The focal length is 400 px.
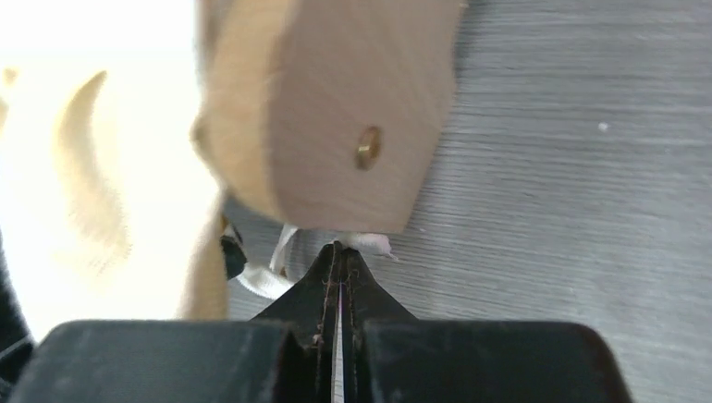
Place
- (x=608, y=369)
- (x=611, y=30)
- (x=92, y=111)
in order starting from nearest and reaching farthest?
(x=608, y=369) < (x=92, y=111) < (x=611, y=30)

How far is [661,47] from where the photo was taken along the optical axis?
174 mm

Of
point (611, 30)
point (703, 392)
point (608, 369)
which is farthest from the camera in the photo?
point (611, 30)

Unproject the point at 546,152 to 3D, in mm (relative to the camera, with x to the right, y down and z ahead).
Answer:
(87, -22, 184)

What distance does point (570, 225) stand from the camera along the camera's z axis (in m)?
0.18

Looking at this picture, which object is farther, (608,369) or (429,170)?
(429,170)

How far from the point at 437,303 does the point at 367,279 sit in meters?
0.10

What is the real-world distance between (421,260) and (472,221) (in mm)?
31

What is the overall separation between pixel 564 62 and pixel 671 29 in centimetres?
4.2

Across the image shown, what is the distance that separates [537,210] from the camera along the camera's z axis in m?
0.18

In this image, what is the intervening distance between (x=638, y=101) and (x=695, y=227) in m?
0.06

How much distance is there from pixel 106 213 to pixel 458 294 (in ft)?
0.49

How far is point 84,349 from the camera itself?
0.03 metres

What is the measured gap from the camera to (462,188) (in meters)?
0.19

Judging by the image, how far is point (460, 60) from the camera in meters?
0.20

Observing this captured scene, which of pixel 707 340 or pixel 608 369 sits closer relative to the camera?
pixel 608 369

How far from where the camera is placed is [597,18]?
0.597 feet

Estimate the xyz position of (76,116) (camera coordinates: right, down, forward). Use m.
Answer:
(-0.076, -0.023, 0.107)

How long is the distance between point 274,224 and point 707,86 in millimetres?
207

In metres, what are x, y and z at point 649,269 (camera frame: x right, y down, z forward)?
(0.123, 0.029, 0.168)

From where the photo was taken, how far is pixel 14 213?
0.11 m

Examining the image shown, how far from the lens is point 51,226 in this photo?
108 millimetres

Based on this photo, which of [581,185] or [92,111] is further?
[581,185]
